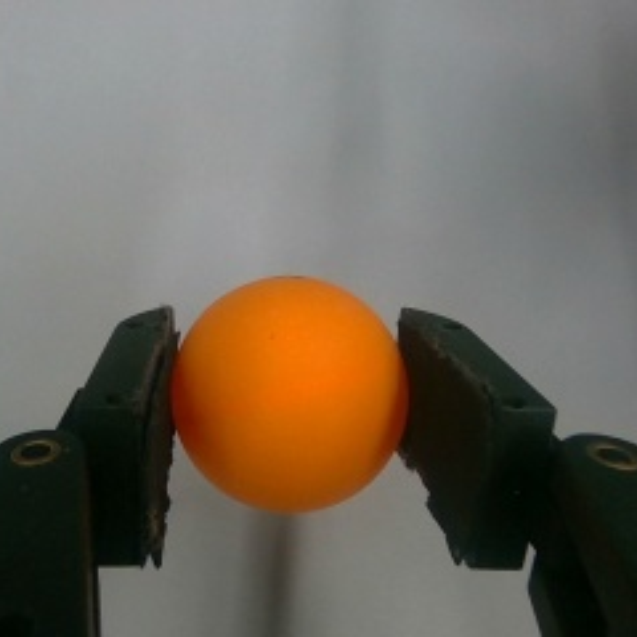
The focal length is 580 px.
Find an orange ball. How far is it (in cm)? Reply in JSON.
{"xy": [287, 383], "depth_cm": 7.3}
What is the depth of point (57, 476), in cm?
6.3
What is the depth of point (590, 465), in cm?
6.3
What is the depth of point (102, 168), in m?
0.189
